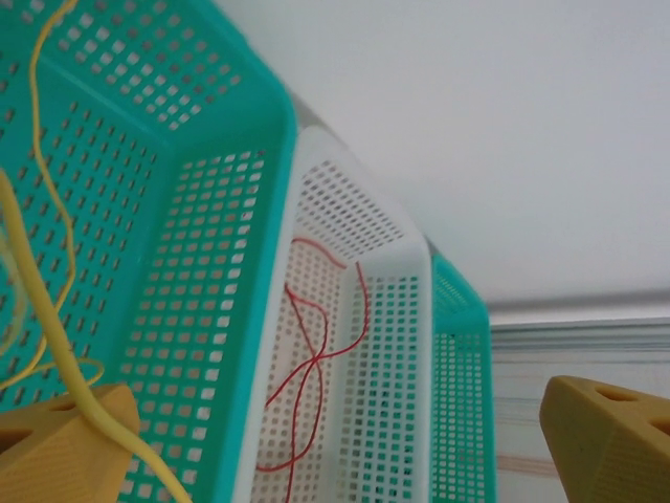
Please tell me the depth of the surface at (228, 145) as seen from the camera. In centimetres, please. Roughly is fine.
Roughly 32 cm.
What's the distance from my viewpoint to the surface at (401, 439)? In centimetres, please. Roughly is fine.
The camera is 43 cm from the surface at (401, 439).
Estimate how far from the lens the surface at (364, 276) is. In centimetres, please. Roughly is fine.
The depth is 52 cm.
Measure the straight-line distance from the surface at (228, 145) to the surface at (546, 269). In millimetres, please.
About 633 mm.
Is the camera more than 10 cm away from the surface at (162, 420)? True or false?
true
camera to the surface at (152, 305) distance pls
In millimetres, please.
About 278 mm from the camera.
